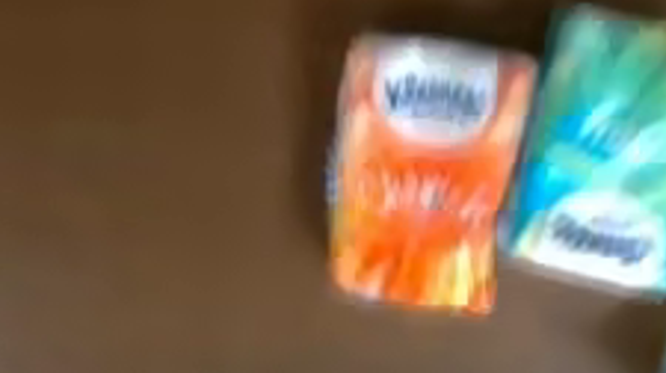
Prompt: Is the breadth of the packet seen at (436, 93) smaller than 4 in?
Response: yep

